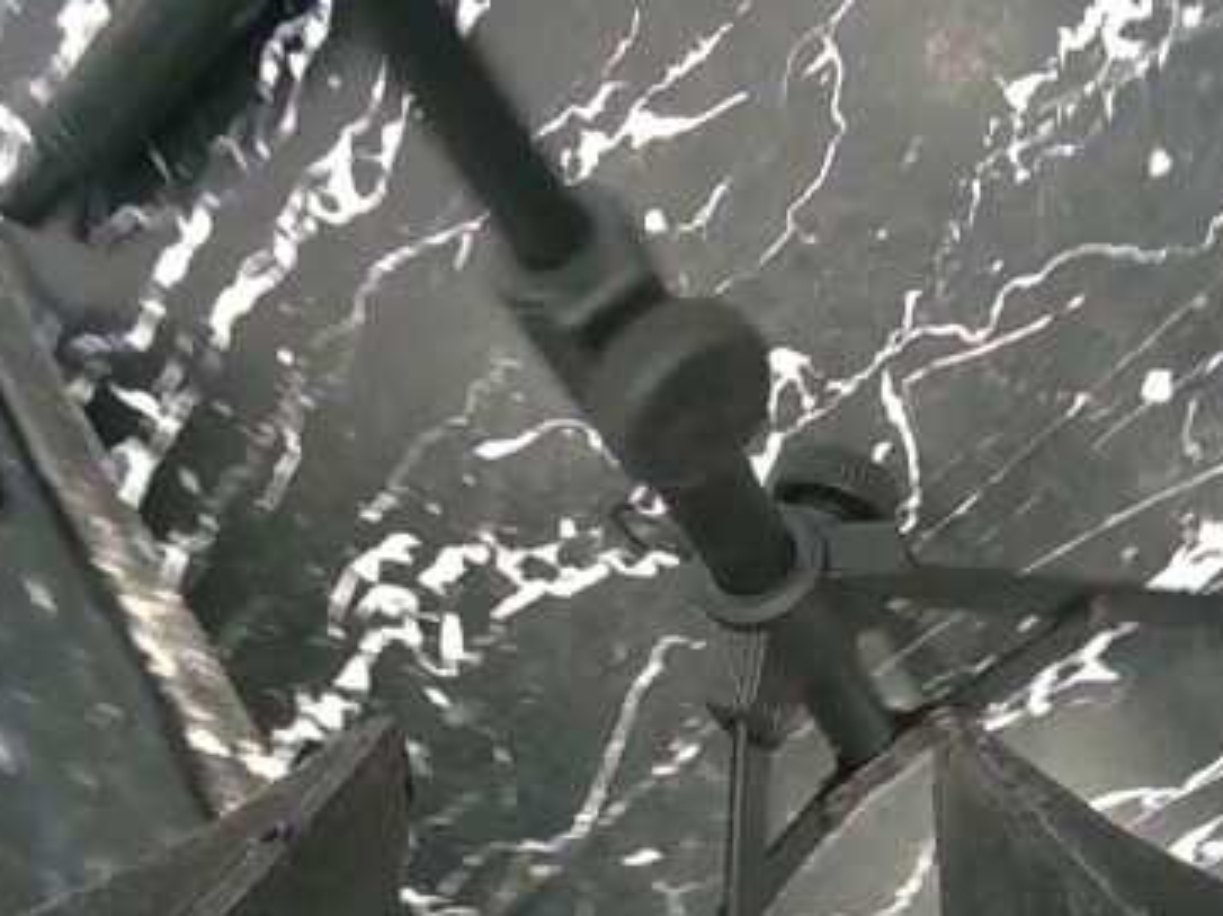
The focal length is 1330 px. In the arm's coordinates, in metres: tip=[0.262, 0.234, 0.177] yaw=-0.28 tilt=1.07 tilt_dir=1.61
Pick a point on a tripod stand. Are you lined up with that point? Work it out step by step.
Tripod stand: pixel (802, 559)
Where the gripper would land, going straight down: (1042, 753)
Offset right in the image ≈ -0.010 m
Offset up in the image ≈ 0.030 m
Image right, in the arm's axes = (cos(yaw), sin(yaw)) = (cos(-0.28), sin(-0.28)) = (0.961, -0.276)
Image up, in the arm's axes = (-sin(yaw), cos(yaw)) = (0.276, 0.961)
Move = offset right * image right + offset up * image up = -0.010 * (0.961, -0.276) + 0.030 * (0.276, 0.961) = (-0.001, 0.032) m
Target = tip + move = (0.262, 0.234) + (-0.001, 0.032) = (0.261, 0.266) m
Length of the move = sqrt((-0.001)^2 + 0.032^2) = 0.032 m
Lined up (within 0.02 m)? 0.032 >= 0.02, so no
